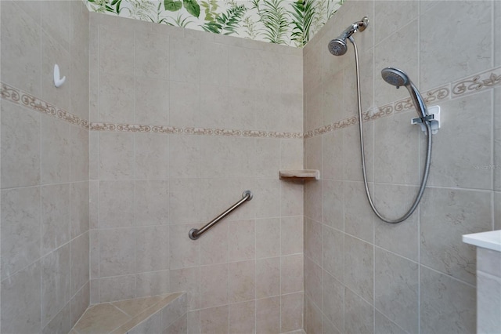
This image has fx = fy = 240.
| longest extent of the chrome grab bar at pixel (214, 221) (cm) | 46 |
| larger camera distance the corner soap shelf at pixel (300, 174) or the shower head at pixel (410, 86) | corner soap shelf |
| real distance the chrome grab bar at pixel (214, 221) to the shower head at pixel (410, 86) (cm) | 116 |
